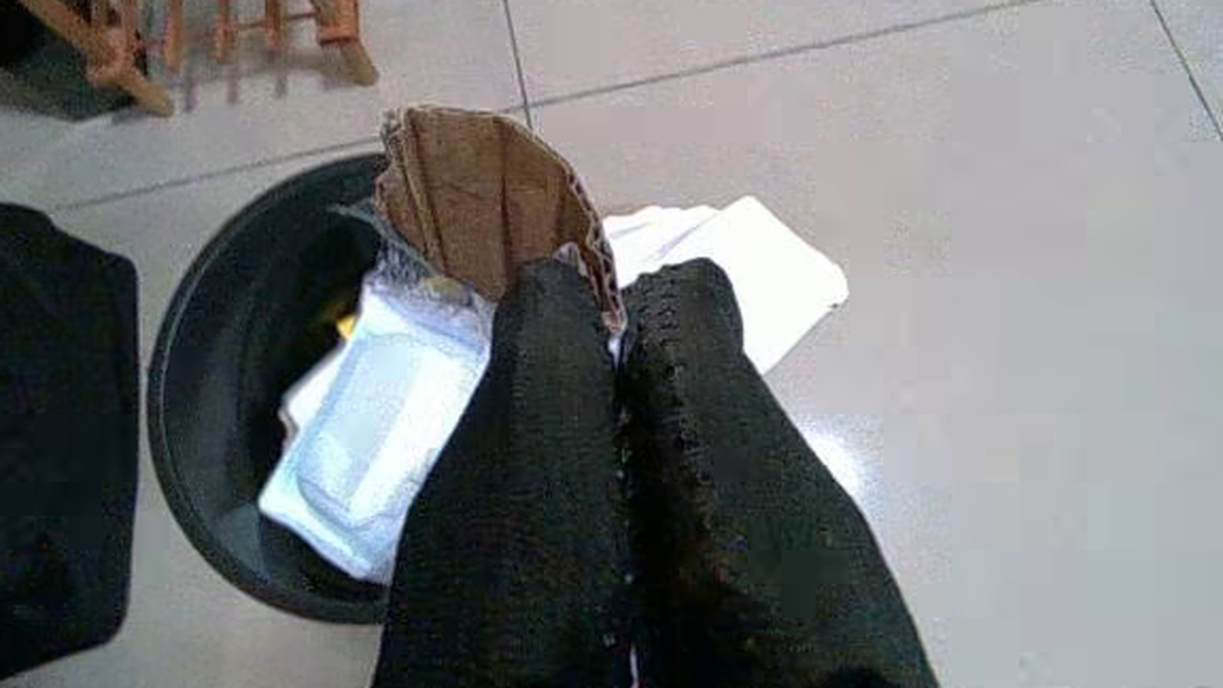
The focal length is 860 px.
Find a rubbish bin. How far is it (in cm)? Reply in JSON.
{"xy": [249, 319], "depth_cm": 53.6}
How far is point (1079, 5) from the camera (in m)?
0.715
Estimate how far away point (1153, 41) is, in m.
0.696
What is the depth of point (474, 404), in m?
0.071
